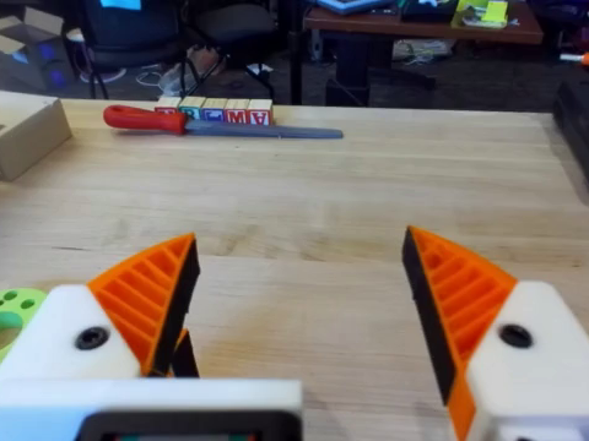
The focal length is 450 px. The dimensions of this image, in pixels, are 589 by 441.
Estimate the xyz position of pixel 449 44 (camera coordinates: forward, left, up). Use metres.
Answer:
(3.132, -1.088, 1.237)

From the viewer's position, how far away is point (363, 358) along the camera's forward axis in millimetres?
330

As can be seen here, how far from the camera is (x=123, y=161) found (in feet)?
1.760

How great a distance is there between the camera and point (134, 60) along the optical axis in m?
2.097

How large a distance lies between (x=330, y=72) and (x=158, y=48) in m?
1.224

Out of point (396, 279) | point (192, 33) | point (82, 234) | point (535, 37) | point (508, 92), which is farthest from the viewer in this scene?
point (508, 92)

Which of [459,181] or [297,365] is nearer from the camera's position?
[297,365]

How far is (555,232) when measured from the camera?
43.7 centimetres

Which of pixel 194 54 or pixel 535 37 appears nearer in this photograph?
pixel 535 37

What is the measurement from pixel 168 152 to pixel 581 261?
454mm

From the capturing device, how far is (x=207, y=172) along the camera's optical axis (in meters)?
0.517

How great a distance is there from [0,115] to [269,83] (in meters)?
2.207

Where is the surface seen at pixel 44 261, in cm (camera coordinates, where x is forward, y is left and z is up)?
(40.6, 22.6, -3.7)

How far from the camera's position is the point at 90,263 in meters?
0.403

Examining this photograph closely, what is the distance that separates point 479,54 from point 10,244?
3.265 metres

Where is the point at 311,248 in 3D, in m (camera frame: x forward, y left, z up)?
(0.419, -0.015, -0.026)

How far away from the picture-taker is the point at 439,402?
11.95 inches

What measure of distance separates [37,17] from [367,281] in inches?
134.47

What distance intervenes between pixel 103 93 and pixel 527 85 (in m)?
2.463

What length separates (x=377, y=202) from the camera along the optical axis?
0.471 metres

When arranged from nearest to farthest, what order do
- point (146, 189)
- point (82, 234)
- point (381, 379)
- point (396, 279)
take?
1. point (381, 379)
2. point (396, 279)
3. point (82, 234)
4. point (146, 189)

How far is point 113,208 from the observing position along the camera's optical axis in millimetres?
465

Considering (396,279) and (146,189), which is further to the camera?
(146,189)
